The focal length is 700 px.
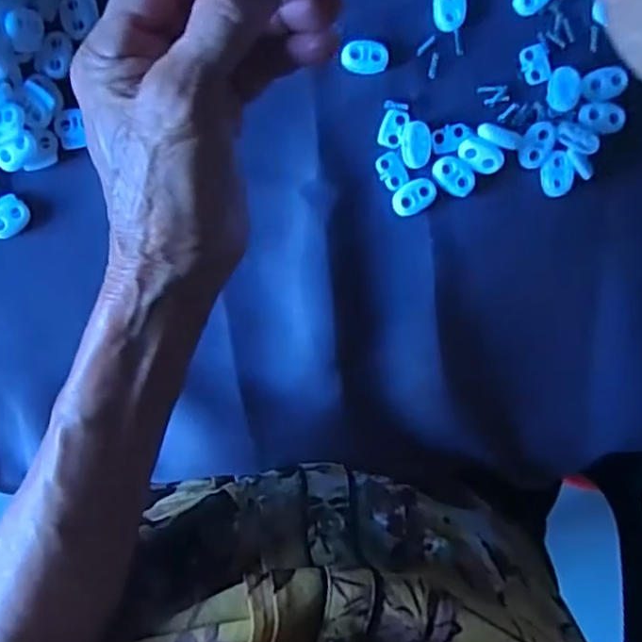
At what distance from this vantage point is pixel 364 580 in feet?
0.98

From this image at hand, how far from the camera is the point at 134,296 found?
0.24 metres

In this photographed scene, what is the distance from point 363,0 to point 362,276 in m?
0.14

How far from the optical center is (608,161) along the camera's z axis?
0.39 metres

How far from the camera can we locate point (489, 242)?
384 millimetres

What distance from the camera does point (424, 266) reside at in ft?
1.23

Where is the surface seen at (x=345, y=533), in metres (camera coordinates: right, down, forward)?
(0.009, 0.102, 0.337)

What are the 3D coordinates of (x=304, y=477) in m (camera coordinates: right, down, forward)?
(-0.010, 0.076, 0.339)

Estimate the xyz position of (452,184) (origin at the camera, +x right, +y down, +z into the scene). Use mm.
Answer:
(62, -67, 373)

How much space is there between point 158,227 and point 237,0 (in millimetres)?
72

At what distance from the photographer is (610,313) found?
0.40m

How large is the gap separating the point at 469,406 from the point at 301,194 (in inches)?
5.55

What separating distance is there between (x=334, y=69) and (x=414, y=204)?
78 millimetres

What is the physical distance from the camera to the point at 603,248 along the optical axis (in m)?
0.39

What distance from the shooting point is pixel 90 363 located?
245 mm

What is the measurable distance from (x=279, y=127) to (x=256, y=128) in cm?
1.1

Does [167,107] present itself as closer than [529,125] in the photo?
Yes

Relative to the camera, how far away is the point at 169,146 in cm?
21.6

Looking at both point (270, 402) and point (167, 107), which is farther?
point (270, 402)

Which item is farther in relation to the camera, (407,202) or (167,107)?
(407,202)

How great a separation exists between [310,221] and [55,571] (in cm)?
20.4
